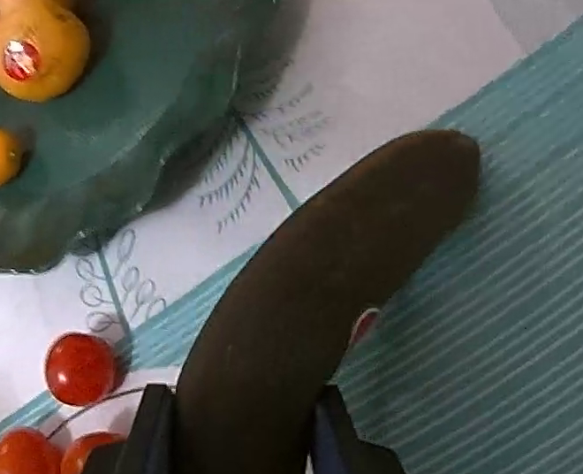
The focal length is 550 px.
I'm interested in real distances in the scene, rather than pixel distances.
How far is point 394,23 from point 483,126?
0.198 ft

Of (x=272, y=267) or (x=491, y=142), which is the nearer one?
(x=272, y=267)

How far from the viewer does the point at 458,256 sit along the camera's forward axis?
16.0 cm

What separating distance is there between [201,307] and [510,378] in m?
0.107

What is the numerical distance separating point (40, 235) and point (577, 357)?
212 mm

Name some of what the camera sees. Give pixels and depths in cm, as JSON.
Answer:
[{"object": "very dark banana", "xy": [310, 323], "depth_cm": 11.1}]

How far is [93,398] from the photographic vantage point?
0.181 metres

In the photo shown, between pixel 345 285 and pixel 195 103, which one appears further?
pixel 195 103

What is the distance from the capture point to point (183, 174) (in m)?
0.216

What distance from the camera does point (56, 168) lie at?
0.810ft

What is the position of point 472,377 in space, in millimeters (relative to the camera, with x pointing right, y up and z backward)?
(52, -39, -146)

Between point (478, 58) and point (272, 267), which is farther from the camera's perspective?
point (478, 58)

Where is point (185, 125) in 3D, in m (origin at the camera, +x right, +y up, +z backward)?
(-0.040, 0.043, -0.199)

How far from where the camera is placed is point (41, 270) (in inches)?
7.76

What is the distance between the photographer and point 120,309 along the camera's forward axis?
205mm

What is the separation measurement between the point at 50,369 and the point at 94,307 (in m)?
0.038

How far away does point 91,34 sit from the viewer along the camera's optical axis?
27.7cm

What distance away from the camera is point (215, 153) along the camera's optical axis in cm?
21.3
